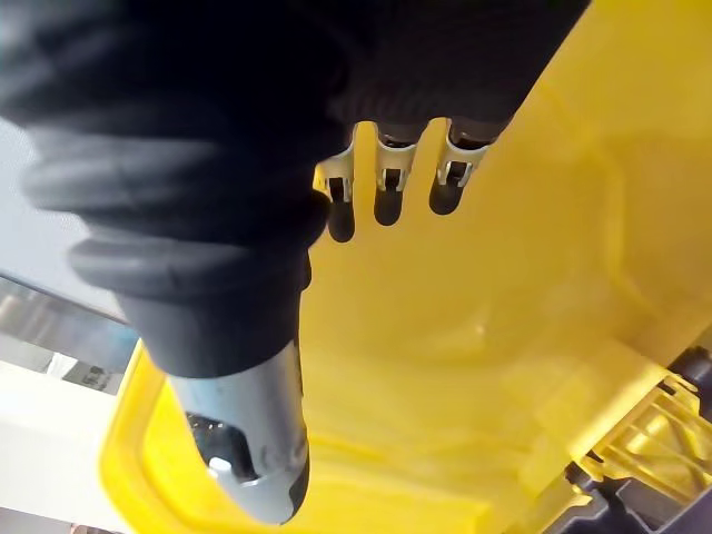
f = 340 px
Operator: i need the depth for the surface at (x=432, y=75)
I need it in millimetres. A rough figure will do.
Robot: About 69 millimeters
Operator: How much farther from the viewer is the surface at (x=622, y=248) than the surface at (x=652, y=49), in millimetres? A rough figure will do.
Robot: About 46 millimeters
Operator: From the camera, how far is the surface at (x=515, y=347), in millimetres? A rough figure will do.
Robot: About 239 millimeters
Operator: From where this photo was taken, how far away is the surface at (x=500, y=294), in millimetres? A rough figure will do.
Robot: About 219 millimeters
Operator: Between the surface at (x=515, y=347) and the surface at (x=554, y=363), what's the distance, in millimetres? A rough figure will do.
Robot: About 37 millimeters
Operator: How far back from the lens is the surface at (x=554, y=363), in millimetres? A rough figure will do.
Robot: About 247 millimeters
